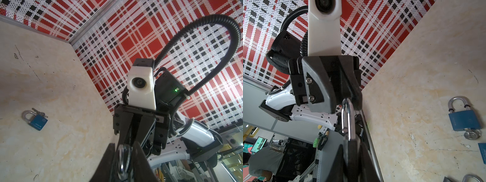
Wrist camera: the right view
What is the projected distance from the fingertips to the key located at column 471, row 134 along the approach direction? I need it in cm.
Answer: 9.7 centimetres
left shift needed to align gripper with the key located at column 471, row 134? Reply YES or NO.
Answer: NO
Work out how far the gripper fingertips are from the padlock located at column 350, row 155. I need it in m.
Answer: 0.027 metres
